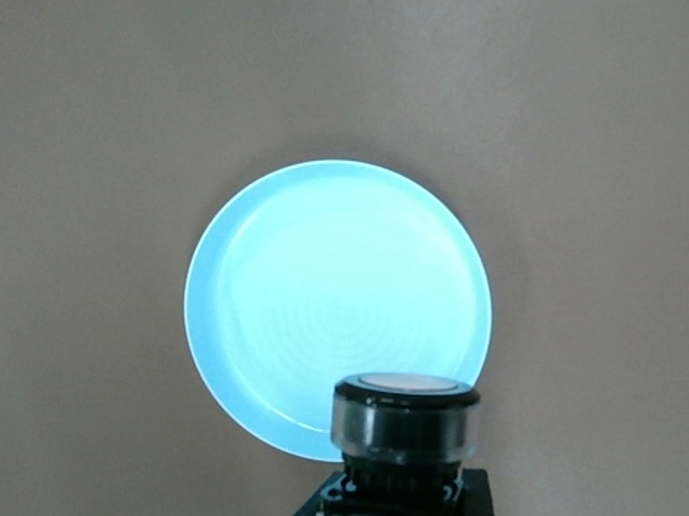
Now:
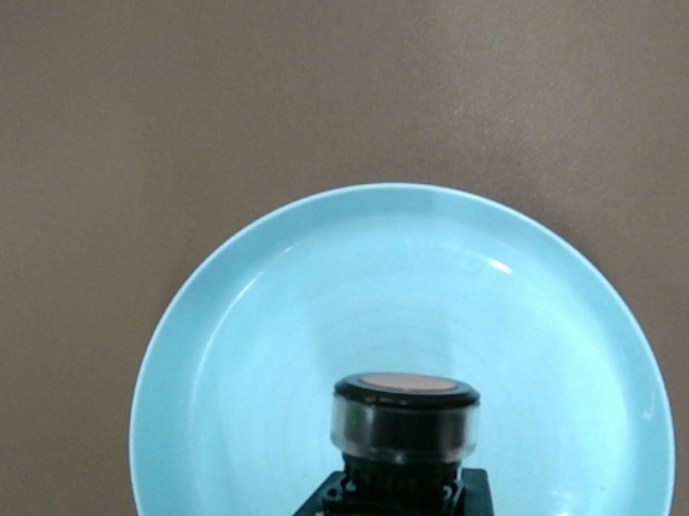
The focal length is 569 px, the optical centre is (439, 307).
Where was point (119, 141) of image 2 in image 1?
[154, 141]
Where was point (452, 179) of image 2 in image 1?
[359, 154]
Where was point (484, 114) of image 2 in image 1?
[375, 114]
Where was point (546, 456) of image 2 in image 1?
[426, 312]
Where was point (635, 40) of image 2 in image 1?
[460, 65]
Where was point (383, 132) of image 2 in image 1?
[316, 128]
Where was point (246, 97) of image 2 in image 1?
[231, 110]
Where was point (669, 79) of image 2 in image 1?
[481, 88]
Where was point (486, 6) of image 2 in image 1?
[371, 49]
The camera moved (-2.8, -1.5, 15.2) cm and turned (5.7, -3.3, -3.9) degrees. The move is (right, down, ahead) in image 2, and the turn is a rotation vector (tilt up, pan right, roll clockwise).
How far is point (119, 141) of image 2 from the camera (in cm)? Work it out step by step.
In image 1: (154, 141)
Lens distortion: small
Corrected for the turn = (154, 141) rotated by (-5.7, 3.3, 3.9) degrees = (210, 187)
Disparity in x = 210 − 119 = 91 px
Pixels from centre = 210 − 439 = -229 px
Depth = (focal length × move right − pixels from centre × move ahead) / disparity = (569 × (-2.8) − (-229) × 15.2) / 91 = (-1593.2 − (-3480.8)) / 91 = 1887.6 / 91 = 20.7 cm
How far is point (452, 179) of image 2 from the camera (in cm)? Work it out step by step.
In image 1: (359, 154)
Lens distortion: small
Corrected for the turn = (359, 154) rotated by (-5.7, 3.3, 3.9) degrees = (402, 210)
Disparity in x = 402 − 452 = -50 px
Pixels from centre = 402 − 439 = -37 px
Depth = (focal length × move right − pixels from centre × move ahead) / disparity = (569 × (-2.8) − (-37) × 15.2) / (-50) = (-1593.2 − (-562.4)) / (-50) = -1030.8 / (-50) = 20.6 cm
